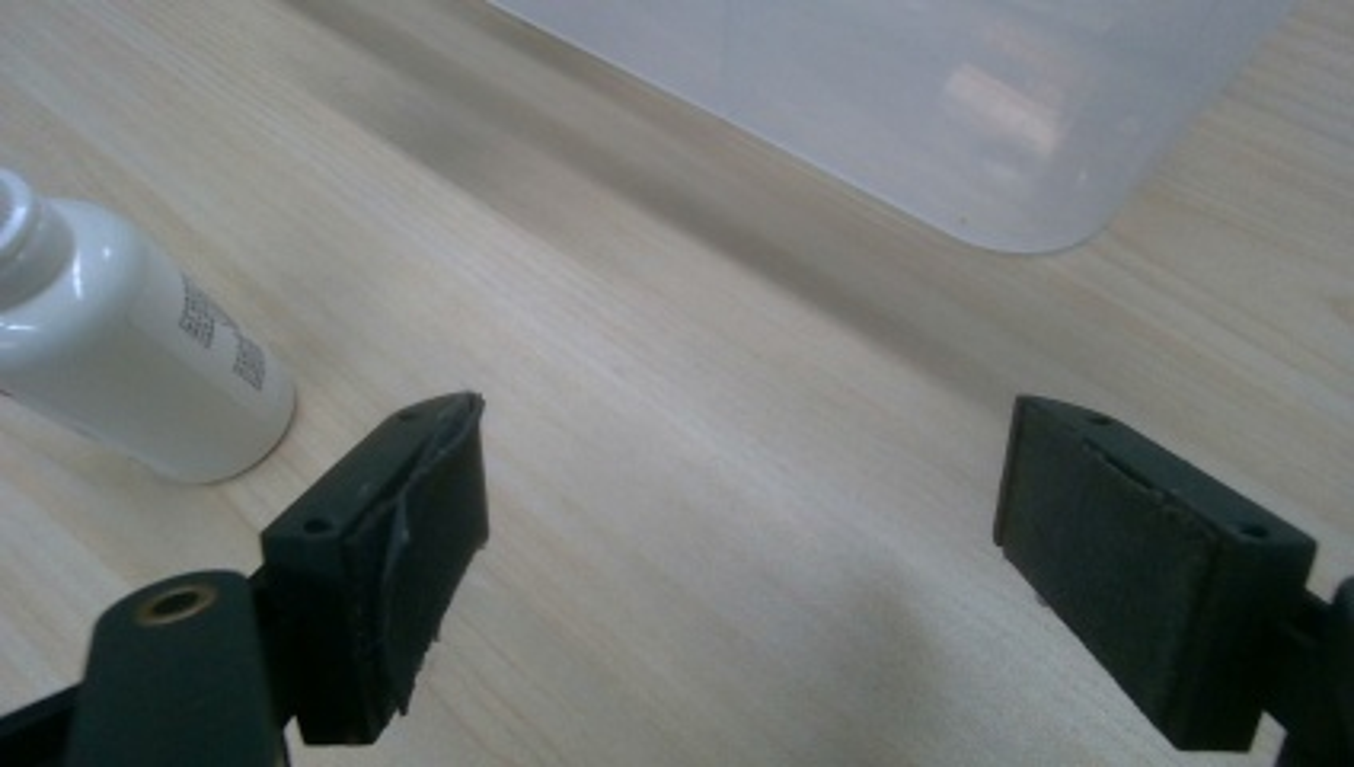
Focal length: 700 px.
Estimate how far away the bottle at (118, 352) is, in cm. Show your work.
Actual size ≈ 3.1 cm
Edges: (81, 430), (165, 257)
Size in the image = √((165 - 81)² + (430 - 257)²) = 192 px
Depth = focal length × actual size / size in the image = 700 × 3.1 / 192 = 11.3 cm
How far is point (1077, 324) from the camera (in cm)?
15.3
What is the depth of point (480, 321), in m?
0.16
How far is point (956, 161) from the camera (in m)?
0.17
